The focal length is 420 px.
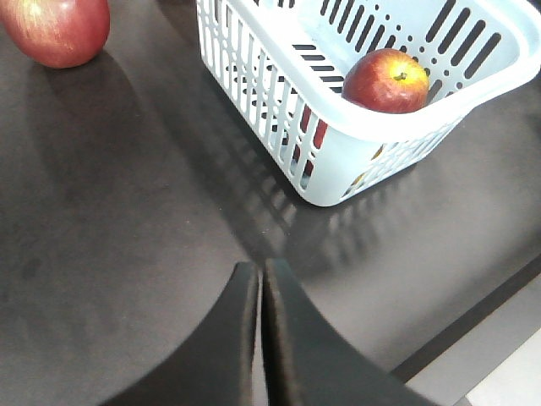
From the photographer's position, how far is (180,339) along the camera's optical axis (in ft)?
0.964

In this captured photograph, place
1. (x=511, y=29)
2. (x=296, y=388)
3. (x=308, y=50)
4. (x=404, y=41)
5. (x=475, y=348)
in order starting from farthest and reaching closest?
(x=308, y=50)
(x=404, y=41)
(x=511, y=29)
(x=475, y=348)
(x=296, y=388)

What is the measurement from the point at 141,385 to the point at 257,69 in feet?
0.995

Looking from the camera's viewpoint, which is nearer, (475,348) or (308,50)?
(475,348)

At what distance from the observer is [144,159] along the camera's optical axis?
373 millimetres

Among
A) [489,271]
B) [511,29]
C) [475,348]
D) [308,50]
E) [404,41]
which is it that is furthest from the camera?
[308,50]

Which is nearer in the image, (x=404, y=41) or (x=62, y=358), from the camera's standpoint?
(x=62, y=358)

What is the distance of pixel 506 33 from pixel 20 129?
40.3 cm

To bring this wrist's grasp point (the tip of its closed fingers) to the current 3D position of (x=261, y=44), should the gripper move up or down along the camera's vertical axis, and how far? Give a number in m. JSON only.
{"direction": "up", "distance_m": 0.123}

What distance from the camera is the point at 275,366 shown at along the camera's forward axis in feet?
0.271

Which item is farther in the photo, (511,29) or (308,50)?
(308,50)

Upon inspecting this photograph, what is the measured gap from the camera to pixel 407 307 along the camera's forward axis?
32.9cm

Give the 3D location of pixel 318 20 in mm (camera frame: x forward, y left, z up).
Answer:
(479, -66, 188)

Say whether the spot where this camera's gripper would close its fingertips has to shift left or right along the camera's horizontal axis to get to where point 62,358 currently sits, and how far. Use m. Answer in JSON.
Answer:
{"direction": "left", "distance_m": 0.129}

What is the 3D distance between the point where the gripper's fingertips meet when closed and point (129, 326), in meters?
0.207

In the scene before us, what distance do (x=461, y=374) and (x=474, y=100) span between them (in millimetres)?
165

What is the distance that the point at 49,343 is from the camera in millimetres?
282

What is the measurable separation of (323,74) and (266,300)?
1.293 feet

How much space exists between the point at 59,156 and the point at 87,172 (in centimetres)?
3.0

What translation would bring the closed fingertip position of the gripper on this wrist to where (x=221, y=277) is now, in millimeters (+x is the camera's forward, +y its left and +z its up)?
(203, 29, -39)

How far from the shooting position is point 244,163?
38.5 cm

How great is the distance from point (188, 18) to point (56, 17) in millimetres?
164

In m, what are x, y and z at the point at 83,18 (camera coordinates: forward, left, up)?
(0.376, 0.156, 0.149)

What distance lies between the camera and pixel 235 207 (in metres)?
0.358

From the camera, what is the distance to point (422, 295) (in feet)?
1.104

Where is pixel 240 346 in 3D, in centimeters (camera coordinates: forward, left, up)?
(7.5, 0.3, -2.8)

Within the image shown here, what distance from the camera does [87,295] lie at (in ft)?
0.990
